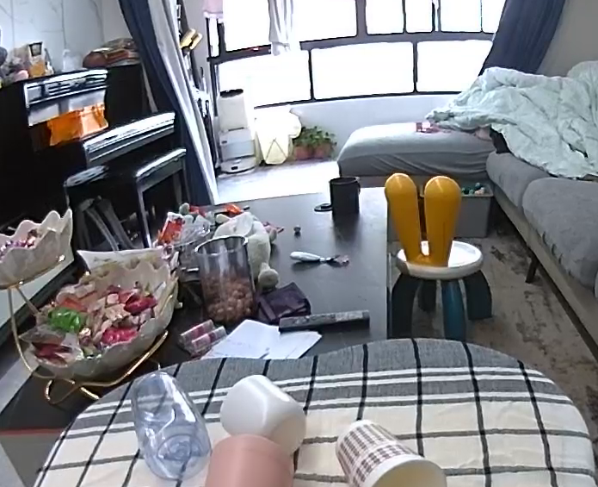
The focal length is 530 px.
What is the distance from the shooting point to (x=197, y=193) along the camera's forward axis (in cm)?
350.4

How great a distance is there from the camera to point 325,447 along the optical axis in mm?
486

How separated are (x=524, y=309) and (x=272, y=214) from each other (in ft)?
2.915

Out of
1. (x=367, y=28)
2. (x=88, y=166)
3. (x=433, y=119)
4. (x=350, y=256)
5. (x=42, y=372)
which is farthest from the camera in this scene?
(x=367, y=28)

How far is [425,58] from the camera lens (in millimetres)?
4553

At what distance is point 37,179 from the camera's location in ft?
7.836

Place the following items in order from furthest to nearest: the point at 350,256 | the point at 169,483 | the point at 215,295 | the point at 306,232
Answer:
1. the point at 306,232
2. the point at 350,256
3. the point at 215,295
4. the point at 169,483

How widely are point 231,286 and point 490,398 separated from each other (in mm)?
563

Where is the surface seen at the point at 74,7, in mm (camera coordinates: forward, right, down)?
(3103, -1561, -1648)

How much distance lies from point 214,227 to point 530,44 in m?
2.672

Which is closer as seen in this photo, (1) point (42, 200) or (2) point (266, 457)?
(2) point (266, 457)

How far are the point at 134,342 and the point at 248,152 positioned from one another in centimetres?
426.6

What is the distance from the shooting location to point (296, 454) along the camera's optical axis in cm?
48.3

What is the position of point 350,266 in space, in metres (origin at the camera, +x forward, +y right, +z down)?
(1.162, 0.113, 0.051)

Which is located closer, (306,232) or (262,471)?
(262,471)

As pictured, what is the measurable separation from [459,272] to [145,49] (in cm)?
283.6

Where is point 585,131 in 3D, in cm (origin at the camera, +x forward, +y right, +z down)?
(187.9, 109.2, -50.6)

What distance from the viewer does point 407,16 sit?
4.388m

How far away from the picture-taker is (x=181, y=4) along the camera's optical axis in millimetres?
4117

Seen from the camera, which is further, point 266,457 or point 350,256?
point 350,256

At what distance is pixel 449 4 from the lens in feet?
14.118

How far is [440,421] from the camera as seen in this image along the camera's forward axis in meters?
0.492

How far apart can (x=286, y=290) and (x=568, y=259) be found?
741 mm
